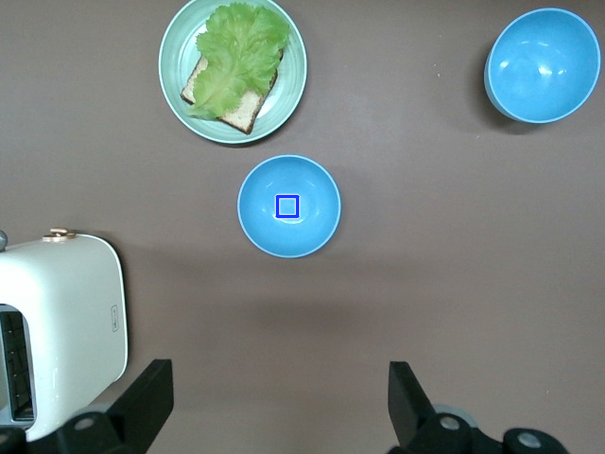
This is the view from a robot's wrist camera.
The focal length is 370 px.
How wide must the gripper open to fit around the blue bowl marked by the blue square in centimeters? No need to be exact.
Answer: 14 centimeters
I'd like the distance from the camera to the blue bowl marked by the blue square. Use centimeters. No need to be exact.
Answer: 52 centimeters
